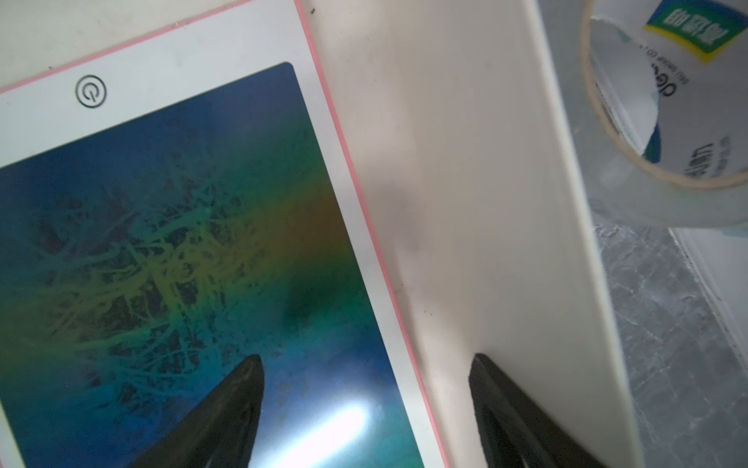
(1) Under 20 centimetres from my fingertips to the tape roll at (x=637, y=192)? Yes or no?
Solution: yes
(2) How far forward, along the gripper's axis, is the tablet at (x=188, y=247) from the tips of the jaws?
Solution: 0.039 metres
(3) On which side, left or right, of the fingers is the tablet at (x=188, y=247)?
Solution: left
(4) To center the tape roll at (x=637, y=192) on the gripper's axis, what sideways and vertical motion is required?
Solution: 0.086 metres right and 0.059 metres up
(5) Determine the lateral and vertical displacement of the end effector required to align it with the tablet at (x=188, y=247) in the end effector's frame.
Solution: 0.082 metres left and 0.027 metres up
